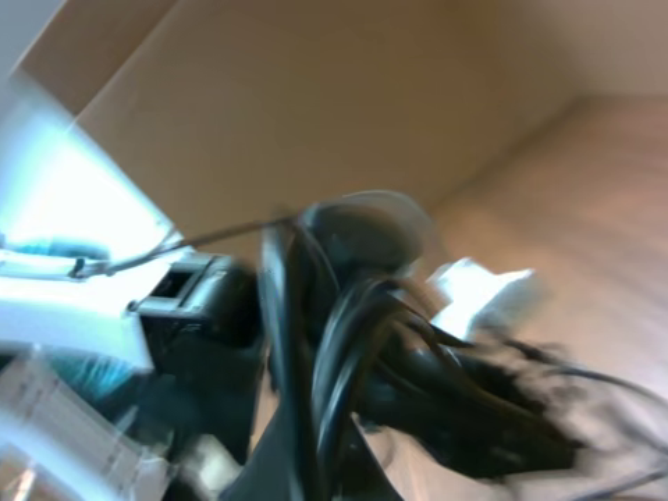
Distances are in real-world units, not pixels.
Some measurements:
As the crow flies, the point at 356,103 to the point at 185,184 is 36.2 centimetres.
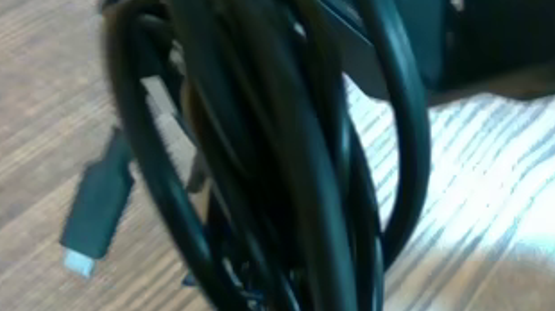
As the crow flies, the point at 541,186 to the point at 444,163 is 8.7 centimetres.
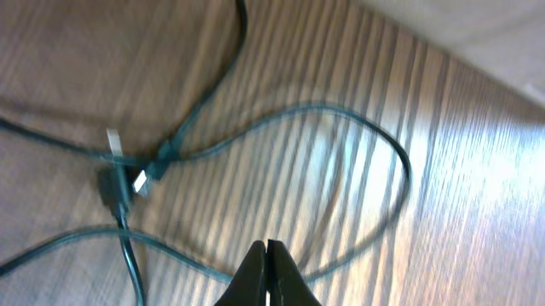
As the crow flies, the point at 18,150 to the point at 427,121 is 23.8 centimetres.
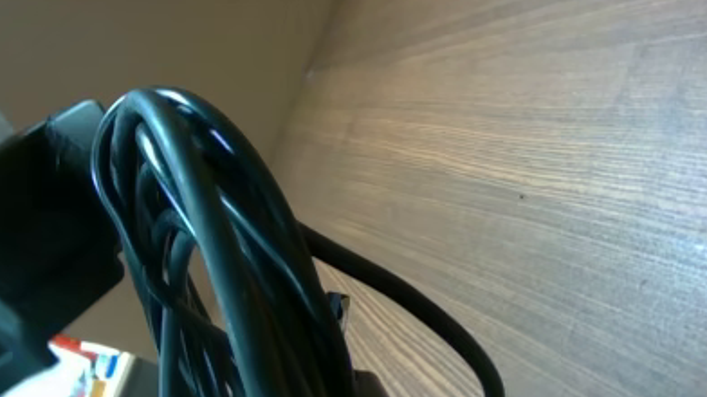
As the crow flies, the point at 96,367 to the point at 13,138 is 212.0 centimetres.
